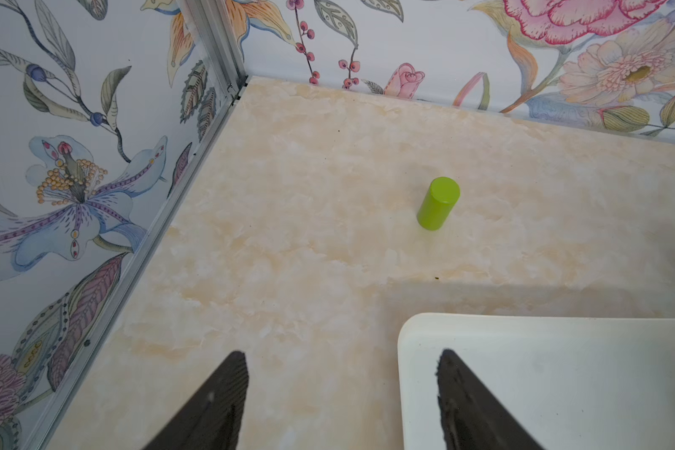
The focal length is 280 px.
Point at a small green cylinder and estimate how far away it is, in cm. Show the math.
Position in the image: (437, 202)
Edges: (427, 229), (450, 178)
Size in pixels = √((450 − 427)² + (229 − 178)²) = 56 px
Actual size ≈ 6.0 cm
Distance = focal length × actual size / size in pixels = 280 × 6.0 / 56 = 30.0 cm
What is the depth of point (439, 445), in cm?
22.7
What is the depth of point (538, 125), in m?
0.397
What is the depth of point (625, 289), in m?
0.288
